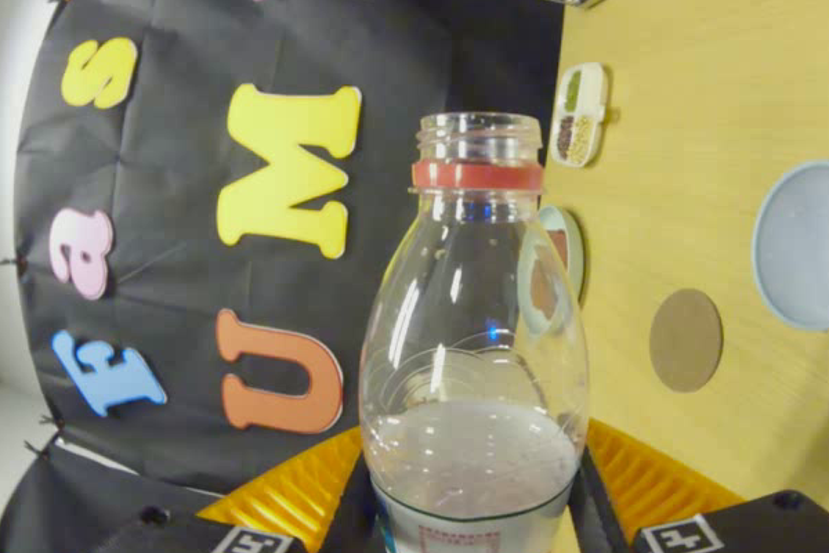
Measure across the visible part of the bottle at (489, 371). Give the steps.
True size ≈ 5.4 cm
Endpoints: (359, 371), (586, 371)
Apparent size = 586 - 359 = 227 px
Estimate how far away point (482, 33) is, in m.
0.770
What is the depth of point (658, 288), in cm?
41.6
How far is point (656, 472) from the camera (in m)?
0.096
